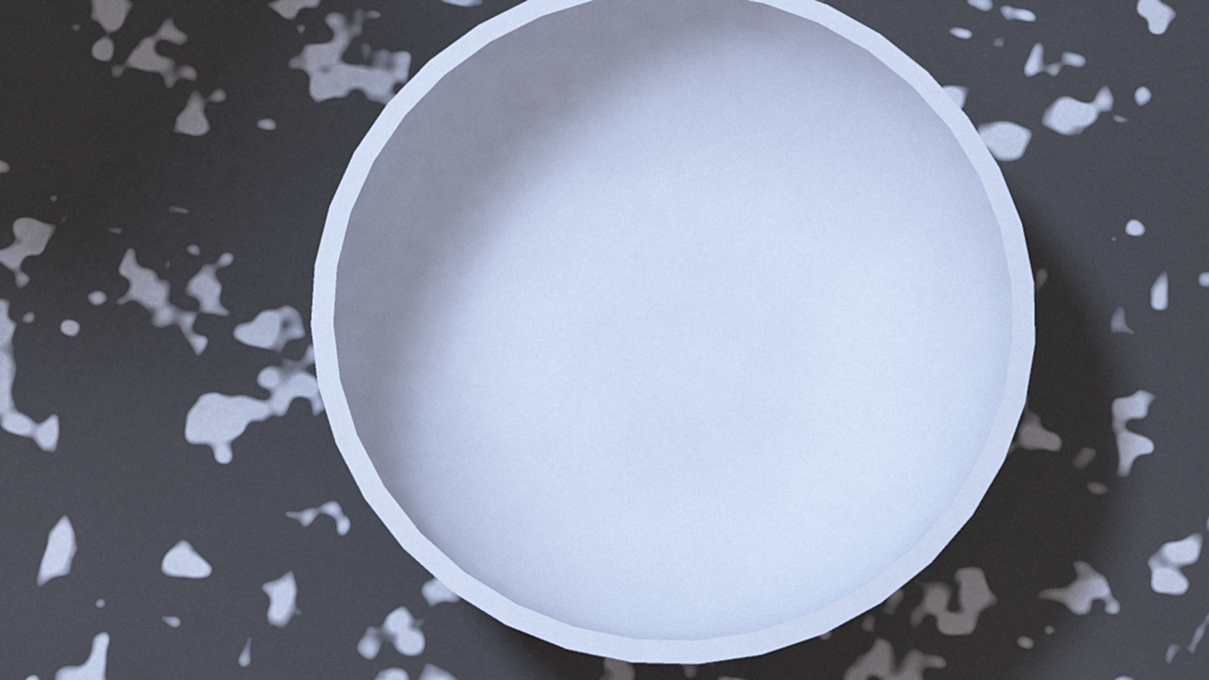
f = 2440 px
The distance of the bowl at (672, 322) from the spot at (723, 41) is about 4.2 centimetres.
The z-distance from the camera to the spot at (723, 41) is 35.3 centimetres.
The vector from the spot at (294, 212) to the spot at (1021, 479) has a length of 11.6 centimetres.
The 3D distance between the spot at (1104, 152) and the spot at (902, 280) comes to 4.1 centimetres.
